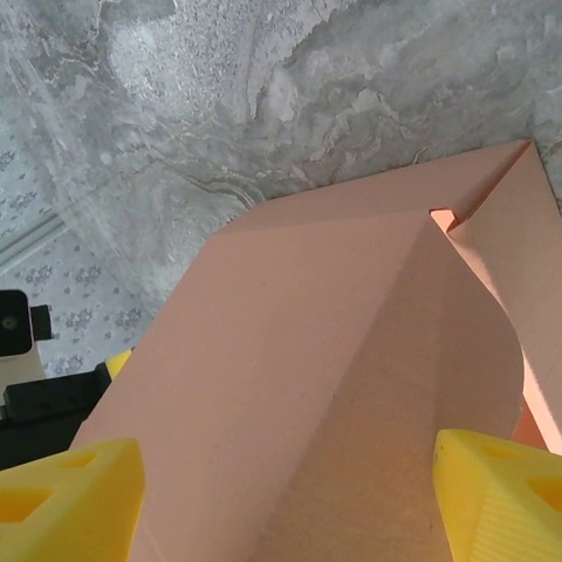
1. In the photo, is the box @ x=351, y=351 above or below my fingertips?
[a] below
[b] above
b
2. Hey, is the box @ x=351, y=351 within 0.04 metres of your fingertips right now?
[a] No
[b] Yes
b
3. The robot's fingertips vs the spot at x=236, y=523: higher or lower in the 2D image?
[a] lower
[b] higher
b
